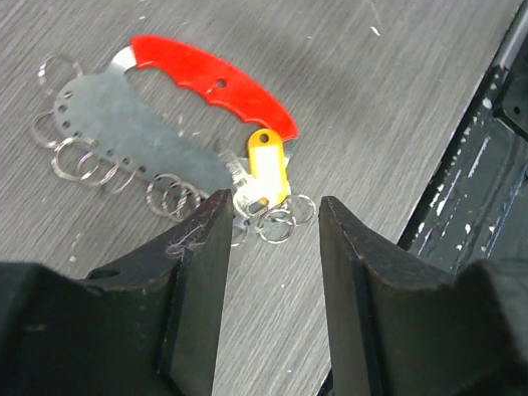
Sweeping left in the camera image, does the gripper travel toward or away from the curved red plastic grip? toward
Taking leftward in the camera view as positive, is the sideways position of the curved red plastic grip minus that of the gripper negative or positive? positive
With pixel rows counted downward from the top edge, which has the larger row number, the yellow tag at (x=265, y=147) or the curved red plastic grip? the yellow tag
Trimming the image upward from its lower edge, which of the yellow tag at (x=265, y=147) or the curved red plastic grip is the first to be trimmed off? the yellow tag
